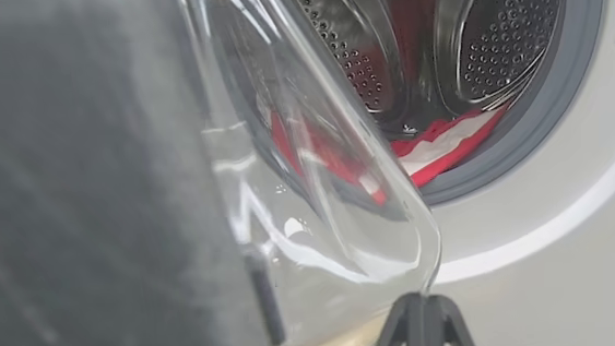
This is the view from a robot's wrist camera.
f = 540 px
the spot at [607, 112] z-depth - 34 centimeters.
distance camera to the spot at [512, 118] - 38 centimeters.
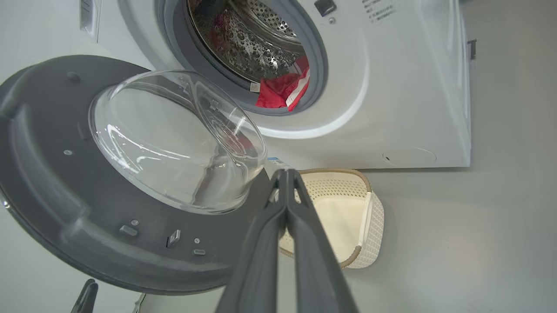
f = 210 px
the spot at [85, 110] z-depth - 24 centimeters.
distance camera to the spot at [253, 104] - 51 centimeters.
